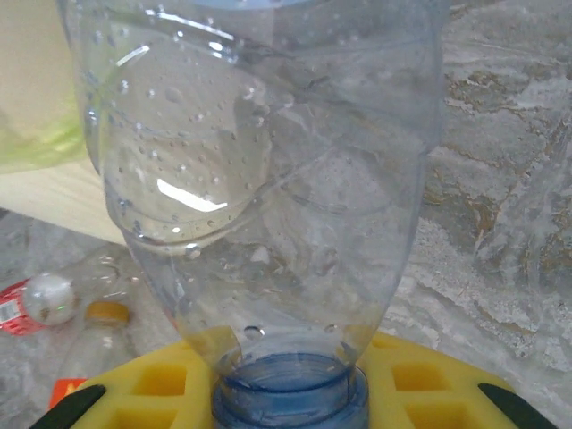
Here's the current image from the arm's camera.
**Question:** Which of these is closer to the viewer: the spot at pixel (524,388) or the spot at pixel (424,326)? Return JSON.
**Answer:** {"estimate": "spot at pixel (524,388)"}

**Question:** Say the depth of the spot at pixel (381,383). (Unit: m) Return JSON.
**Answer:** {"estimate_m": 0.065}

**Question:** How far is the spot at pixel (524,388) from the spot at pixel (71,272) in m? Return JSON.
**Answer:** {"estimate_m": 0.470}

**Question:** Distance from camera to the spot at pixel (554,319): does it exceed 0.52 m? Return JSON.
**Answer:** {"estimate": false}

